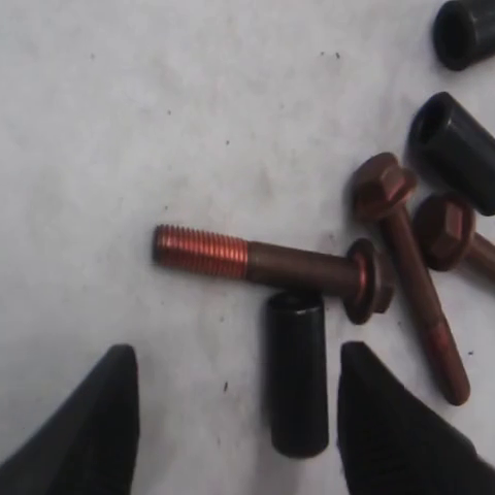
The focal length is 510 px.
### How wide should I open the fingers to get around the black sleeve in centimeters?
1.7 cm

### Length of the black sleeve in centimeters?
4.2 cm

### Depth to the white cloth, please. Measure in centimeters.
11.4 cm

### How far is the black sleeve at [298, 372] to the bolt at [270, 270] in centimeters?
2.6 cm

